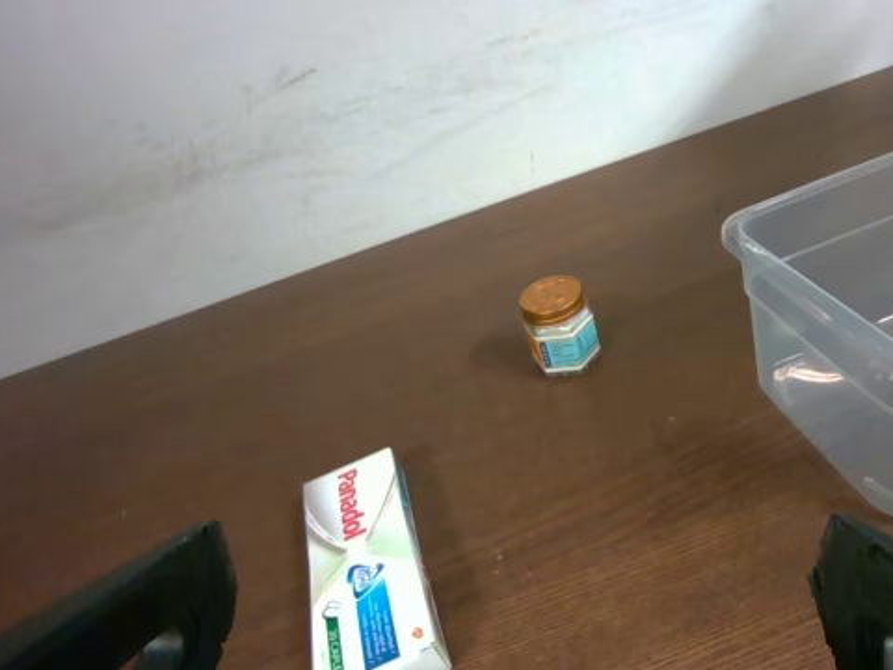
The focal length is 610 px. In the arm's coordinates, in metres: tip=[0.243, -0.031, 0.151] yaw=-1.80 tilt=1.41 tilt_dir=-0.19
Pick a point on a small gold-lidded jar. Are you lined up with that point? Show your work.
Small gold-lidded jar: at (559, 326)
Spot straight below the gripper: below the picture
Gap right in the picture ≈ -0.013 m
Gap up in the picture ≈ 0.240 m
Picture right, in the arm's axes = (cos(yaw), sin(yaw)) = (cos(-1.80), sin(-1.80)) = (-0.227, -0.974)
Picture up, in the arm's axes = (-sin(yaw), cos(yaw)) = (0.974, -0.227)
Move = gap right · picture right + gap up · picture up = -0.013 · (-0.227, -0.974) + 0.240 · (0.974, -0.227) = (0.237, -0.042) m
Target = tip + move = (0.243, -0.031) + (0.237, -0.042) = (0.480, -0.073) m
Length of the move = √(0.237² + (-0.042)²) = 0.241 m
Lined up (within 0.02 m)? 0.241 ≥ 0.02, so no
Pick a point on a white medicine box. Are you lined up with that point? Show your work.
White medicine box: at (371, 570)
Spot straight below the gripper: below the picture
Gap right in the picture ≈ -0.106 m
Gap up in the picture ≈ 0.098 m
Picture right, in the arm's axes = (cos(yaw), sin(yaw)) = (cos(-1.80), sin(-1.80)) = (-0.227, -0.974)
Picture up, in the arm's axes = (-sin(yaw), cos(yaw)) = (0.974, -0.227)
Move = gap right · picture right + gap up · picture up = -0.106 · (-0.227, -0.974) + 0.098 · (0.974, -0.227) = (0.120, 0.081) m
Target = tip + move = (0.243, -0.031) + (0.120, 0.081) = (0.363, 0.050) m
Length of the move = √(0.120² + 0.081²) = 0.145 m
Lined up (within 0.02 m)? 0.145 ≥ 0.02, so no
